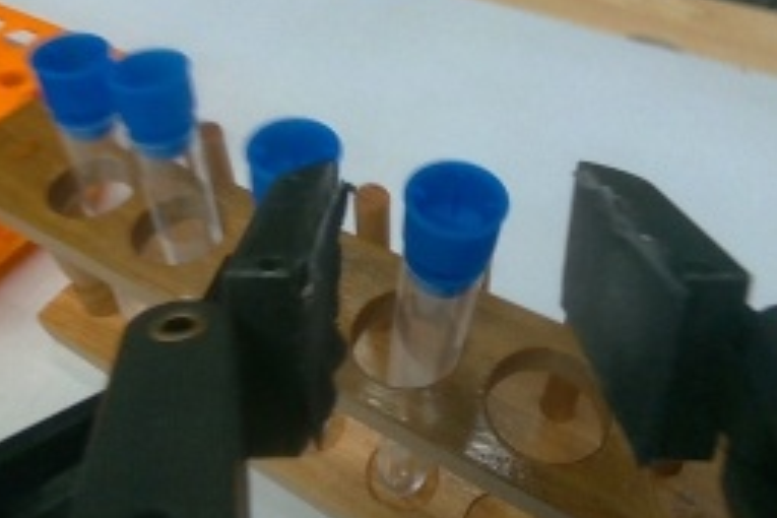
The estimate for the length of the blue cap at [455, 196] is 20 mm.
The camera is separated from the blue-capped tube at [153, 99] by 128 mm.
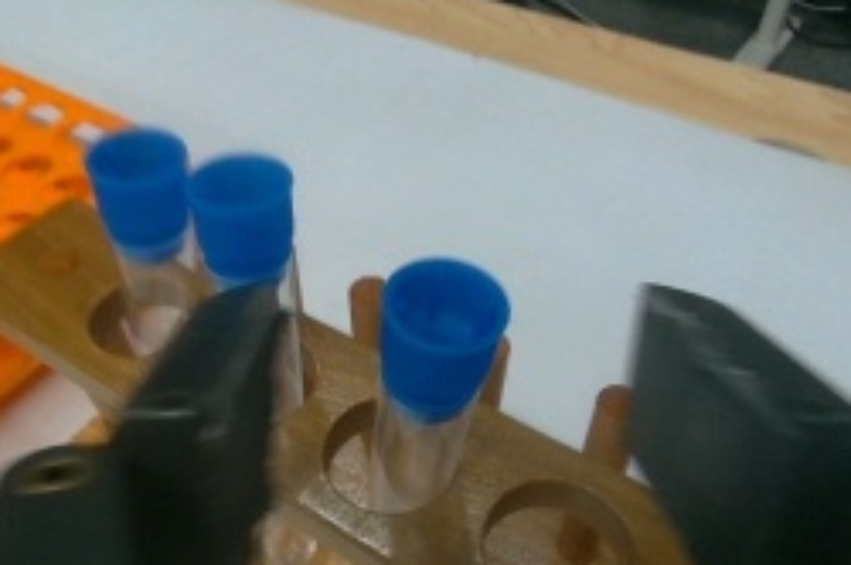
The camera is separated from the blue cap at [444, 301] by 97 mm.
